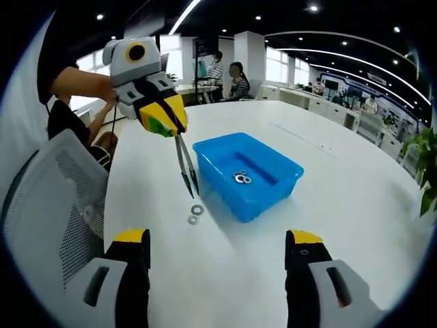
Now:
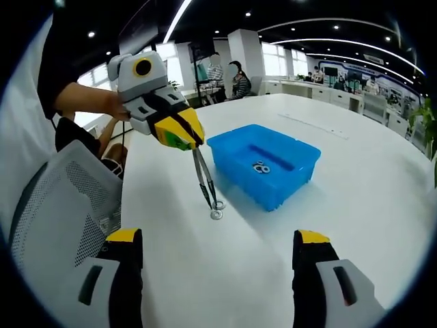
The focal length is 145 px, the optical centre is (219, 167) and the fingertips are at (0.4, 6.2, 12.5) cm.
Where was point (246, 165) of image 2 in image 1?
[227, 174]
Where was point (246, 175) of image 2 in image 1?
[226, 185]
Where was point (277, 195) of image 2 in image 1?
[253, 208]
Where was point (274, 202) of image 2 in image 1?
[250, 214]
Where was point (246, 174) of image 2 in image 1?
[226, 183]
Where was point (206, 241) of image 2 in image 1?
[181, 244]
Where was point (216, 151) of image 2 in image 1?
[201, 156]
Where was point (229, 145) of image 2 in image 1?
[214, 151]
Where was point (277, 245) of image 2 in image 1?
[251, 255]
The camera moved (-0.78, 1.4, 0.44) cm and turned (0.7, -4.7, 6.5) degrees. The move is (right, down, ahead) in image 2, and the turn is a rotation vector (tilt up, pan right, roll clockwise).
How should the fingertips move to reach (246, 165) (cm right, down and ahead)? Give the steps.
In image 1: (227, 174)
Lens distortion: small
Corrected for the turn = (227, 174) rotated by (-0.7, 4.7, -6.5) degrees = (240, 174)
Shift in y = 174 - 165 = 9 px, too small to triangulate
Depth by eye ~ 18.4 cm
Right of the camera = (x - centre x) * depth / focal length = (246 - 219) * 18.4 / 145 = 3.4 cm
Down from the camera = (y - centre y) * depth / focal length = (165 - 167) * 18.4 / 145 = -0.3 cm
From the fingertips = (right, down, depth) - fingertips = (3.4, -0.3, 18.4) - (0.4, 6.2, 12.5) = (3.0, -6.5, 5.9) cm
Between the fingers? no
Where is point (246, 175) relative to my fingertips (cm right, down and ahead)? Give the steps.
In image 1: (226, 185)
Lens distortion: small
Corrected for the turn = (226, 185) rotated by (-0.7, 4.7, -6.5) degrees = (240, 185)
Shift in y = 185 - 175 = 10 px
Pixels from centre = 185 - 167 = 18 px
Depth = (focal length * move down - pixels from centre * move ahead) / shift = (145 * 1.4 - 18 * 0.44) / 10 = (203 - 7.92) / 10 = 195.08 / 10 = 19.5 cm
Right of the camera ~ 3.8 cm
Down from the camera ~ 1.2 cm
From the fingertips = (right, down, depth) - fingertips = (3.8, 1.2, 19.5) - (0.4, 6.2, 12.5) = (3.4, -5.0, 7.0) cm
Between the fingers? no
